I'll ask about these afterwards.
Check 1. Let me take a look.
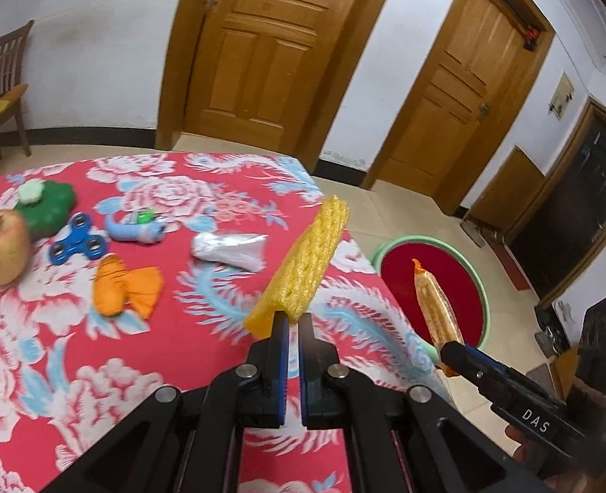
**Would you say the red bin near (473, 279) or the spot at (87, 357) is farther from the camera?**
the red bin near (473, 279)

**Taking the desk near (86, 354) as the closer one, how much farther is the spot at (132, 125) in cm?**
102.3 cm

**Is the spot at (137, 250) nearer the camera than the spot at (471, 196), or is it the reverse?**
the spot at (137, 250)

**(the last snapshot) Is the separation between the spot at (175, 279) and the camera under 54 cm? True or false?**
true

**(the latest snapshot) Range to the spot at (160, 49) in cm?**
89.4 cm

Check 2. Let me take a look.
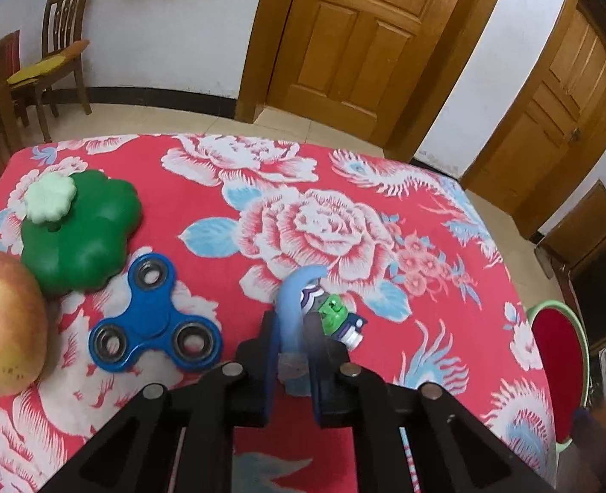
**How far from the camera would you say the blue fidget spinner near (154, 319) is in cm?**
11.1 cm

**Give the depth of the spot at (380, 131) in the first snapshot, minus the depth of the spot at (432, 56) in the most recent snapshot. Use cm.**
43.9 cm

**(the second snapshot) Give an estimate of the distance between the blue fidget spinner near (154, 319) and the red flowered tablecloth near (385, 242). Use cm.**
16.8 cm

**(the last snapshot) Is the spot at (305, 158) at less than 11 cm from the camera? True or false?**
false

